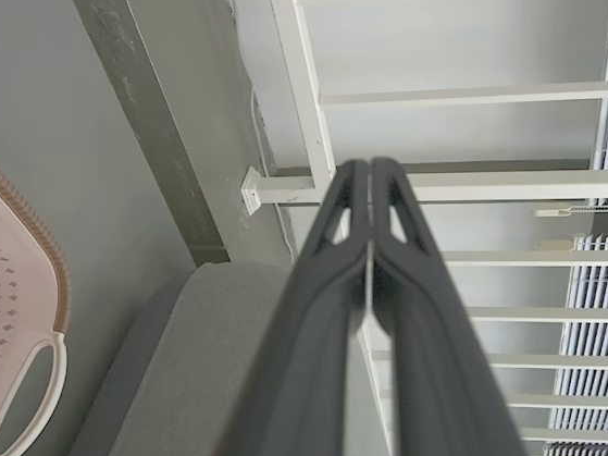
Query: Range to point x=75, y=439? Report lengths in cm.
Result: Around 72.4cm.
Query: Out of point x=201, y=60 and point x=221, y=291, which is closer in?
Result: It looks like point x=221, y=291 is nearer.
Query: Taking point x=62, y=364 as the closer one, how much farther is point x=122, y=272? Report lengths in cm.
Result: The gap is 33.7cm.
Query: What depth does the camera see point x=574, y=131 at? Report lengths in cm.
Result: Around 97.0cm.
